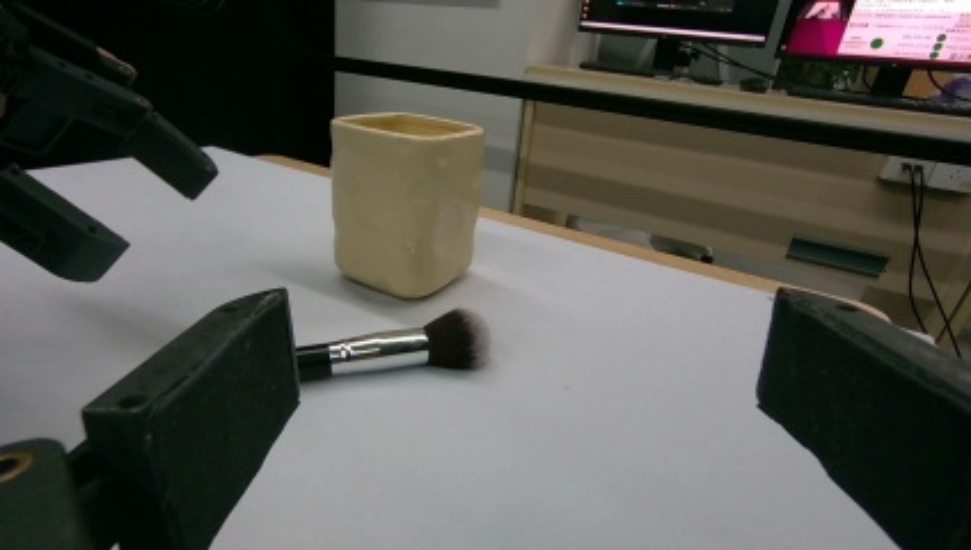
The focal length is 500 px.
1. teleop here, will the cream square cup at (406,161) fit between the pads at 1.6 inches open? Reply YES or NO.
NO
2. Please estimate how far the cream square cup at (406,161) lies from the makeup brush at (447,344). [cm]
11.0 centimetres
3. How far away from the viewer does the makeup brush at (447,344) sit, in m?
0.270 metres
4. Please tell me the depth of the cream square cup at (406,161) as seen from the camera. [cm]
29.3 centimetres
